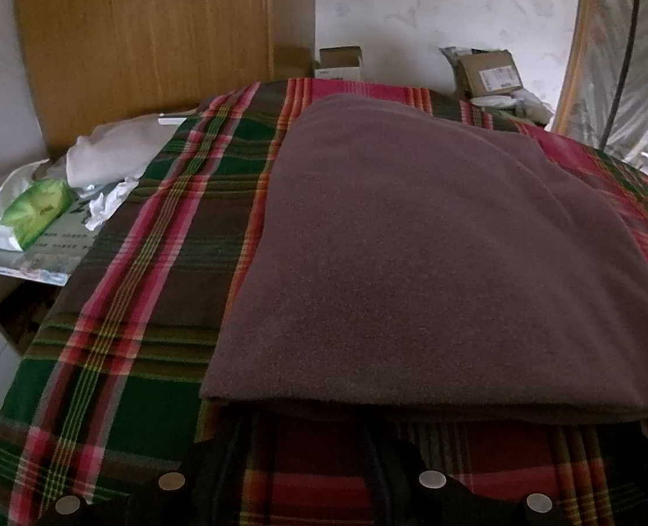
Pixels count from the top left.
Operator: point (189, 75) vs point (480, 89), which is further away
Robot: point (480, 89)
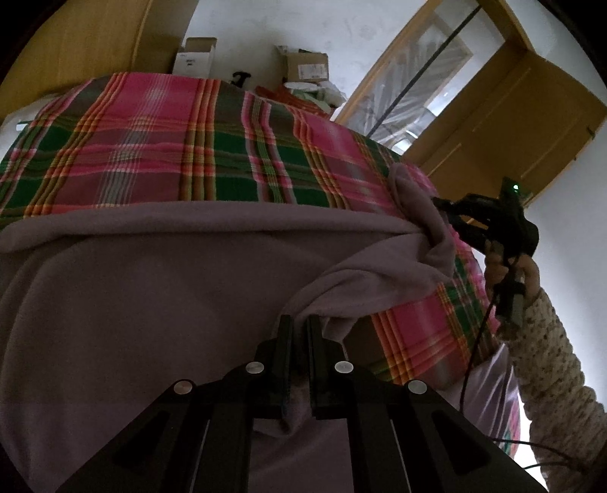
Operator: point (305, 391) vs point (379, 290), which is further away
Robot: point (379, 290)
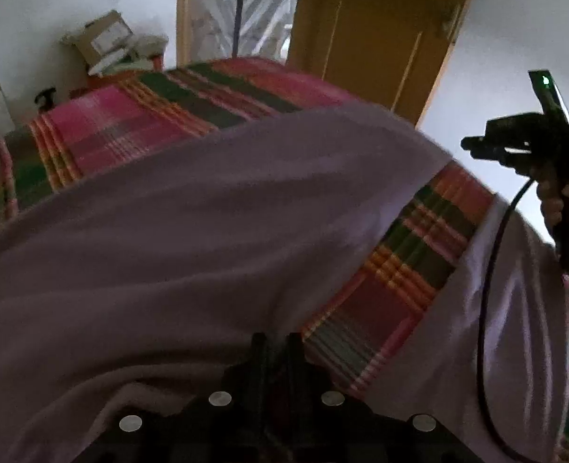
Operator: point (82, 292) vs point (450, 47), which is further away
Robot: point (450, 47)
